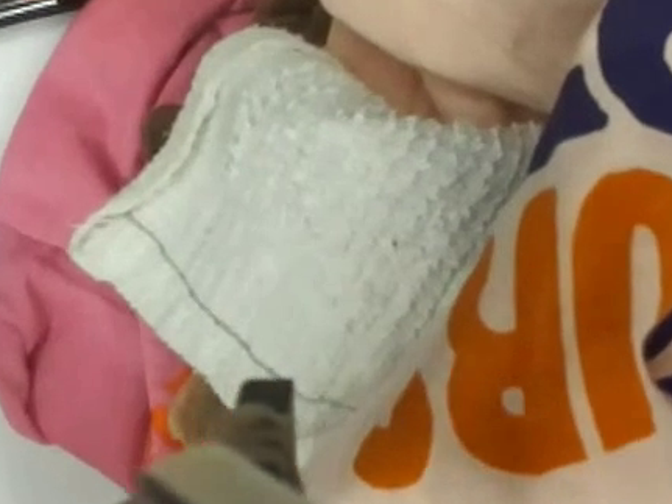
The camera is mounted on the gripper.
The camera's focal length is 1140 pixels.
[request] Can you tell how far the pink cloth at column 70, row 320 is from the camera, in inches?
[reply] 12.5
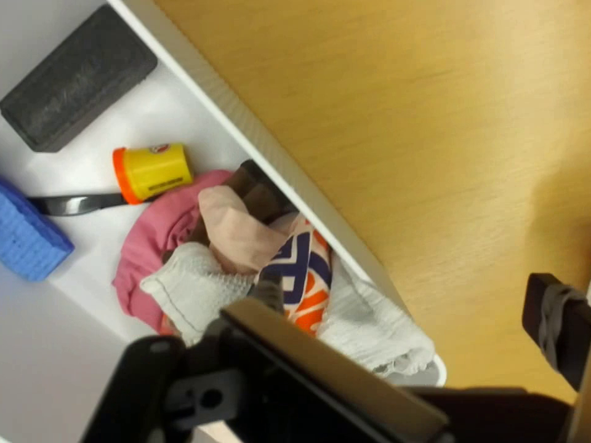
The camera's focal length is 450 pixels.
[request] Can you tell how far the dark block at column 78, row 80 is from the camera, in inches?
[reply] 14.7
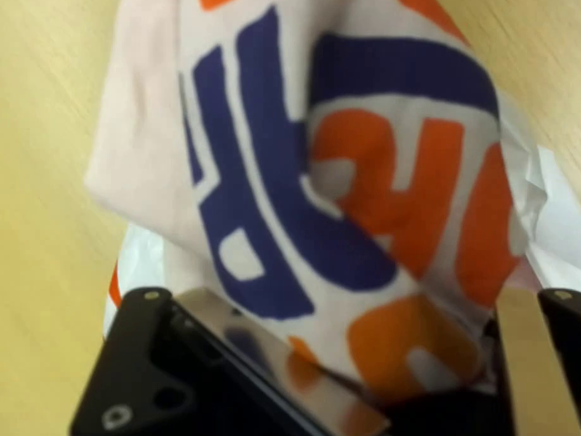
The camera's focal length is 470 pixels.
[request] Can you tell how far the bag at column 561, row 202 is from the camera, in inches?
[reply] 10.8
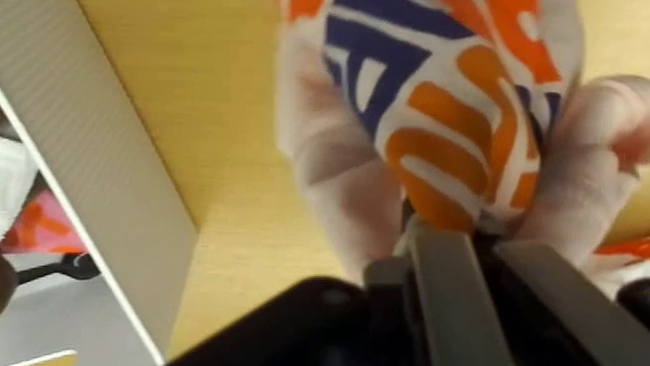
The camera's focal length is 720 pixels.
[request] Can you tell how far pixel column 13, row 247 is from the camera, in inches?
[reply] 21.8
